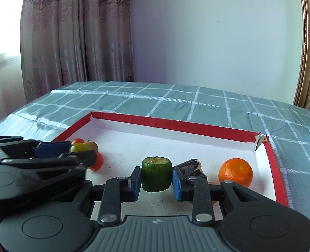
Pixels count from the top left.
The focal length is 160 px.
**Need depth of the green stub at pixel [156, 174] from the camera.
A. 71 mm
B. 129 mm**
B

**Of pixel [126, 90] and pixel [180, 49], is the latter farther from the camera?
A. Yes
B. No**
A

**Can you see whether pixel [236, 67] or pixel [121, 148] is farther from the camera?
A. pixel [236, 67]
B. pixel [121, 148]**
A

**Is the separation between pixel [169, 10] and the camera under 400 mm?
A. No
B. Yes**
A

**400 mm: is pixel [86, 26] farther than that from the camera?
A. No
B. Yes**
B

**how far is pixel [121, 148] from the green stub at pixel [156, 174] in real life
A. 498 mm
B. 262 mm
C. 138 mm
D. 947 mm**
C

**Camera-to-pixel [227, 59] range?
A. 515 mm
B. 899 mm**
B

